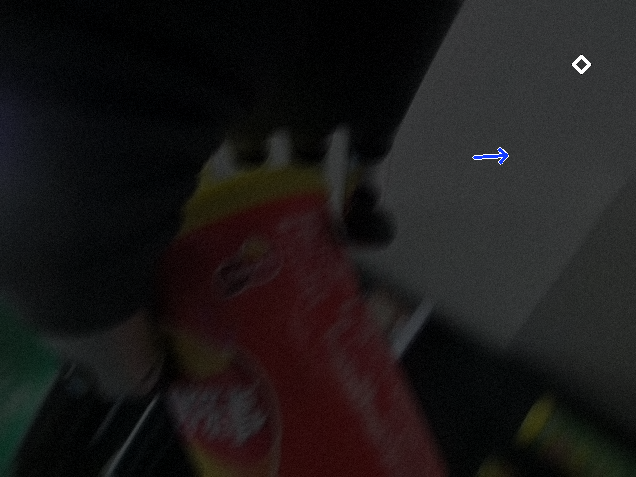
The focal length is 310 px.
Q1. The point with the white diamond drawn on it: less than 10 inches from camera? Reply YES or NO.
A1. NO

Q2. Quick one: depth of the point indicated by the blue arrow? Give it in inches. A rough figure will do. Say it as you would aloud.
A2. Twenty inches

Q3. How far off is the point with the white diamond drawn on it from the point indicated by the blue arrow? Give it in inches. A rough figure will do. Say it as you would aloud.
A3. Six inches

